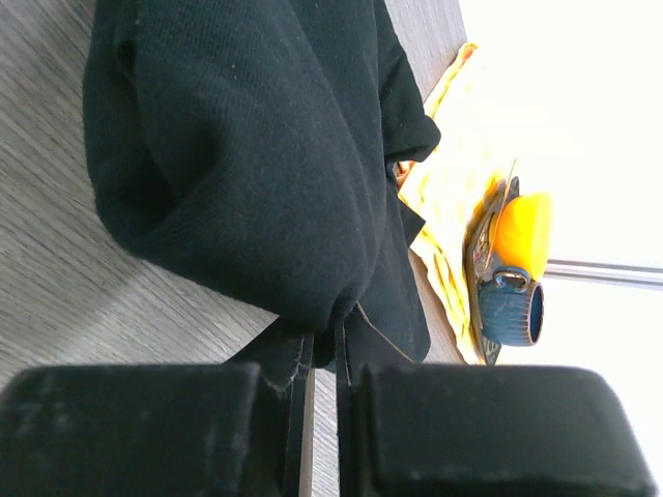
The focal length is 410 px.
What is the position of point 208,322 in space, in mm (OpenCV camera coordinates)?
(-64, 38, 208)

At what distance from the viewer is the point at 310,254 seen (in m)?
0.106

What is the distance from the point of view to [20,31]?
0.455ft

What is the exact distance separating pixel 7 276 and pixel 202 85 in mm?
107

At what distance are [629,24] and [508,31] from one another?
4.40 inches

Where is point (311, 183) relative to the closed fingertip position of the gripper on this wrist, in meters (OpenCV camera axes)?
(-0.003, -0.035, -0.041)

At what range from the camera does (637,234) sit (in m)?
0.580

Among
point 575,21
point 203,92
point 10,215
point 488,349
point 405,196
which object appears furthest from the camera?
point 488,349

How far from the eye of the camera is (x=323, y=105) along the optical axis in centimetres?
12.7

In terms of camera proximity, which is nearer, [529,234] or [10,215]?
[10,215]

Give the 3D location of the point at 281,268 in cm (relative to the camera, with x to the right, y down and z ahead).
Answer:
(-1.3, 0.5, 10.2)

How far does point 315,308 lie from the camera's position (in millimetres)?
106

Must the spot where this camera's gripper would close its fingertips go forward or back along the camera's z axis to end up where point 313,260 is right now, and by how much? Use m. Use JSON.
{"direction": "back", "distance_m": 0.043}

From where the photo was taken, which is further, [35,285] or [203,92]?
[35,285]

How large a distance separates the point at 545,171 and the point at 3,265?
23.92 inches

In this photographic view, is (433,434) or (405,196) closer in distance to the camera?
(433,434)

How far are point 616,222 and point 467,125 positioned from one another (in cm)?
32.3

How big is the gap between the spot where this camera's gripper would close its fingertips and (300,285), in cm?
4.6

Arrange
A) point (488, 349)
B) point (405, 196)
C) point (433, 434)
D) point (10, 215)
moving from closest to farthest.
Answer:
point (433, 434)
point (10, 215)
point (405, 196)
point (488, 349)

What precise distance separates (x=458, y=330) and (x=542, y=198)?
190mm

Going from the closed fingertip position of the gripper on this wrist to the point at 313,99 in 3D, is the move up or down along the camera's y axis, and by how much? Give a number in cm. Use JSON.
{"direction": "up", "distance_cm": 6.2}

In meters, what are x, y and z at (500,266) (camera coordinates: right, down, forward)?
(0.198, 0.022, 0.478)

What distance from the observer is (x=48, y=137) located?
14.7 centimetres

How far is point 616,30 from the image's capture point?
40.6 centimetres

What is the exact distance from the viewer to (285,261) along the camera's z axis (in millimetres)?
102

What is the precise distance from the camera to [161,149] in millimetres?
101

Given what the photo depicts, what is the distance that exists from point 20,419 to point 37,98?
0.154 meters
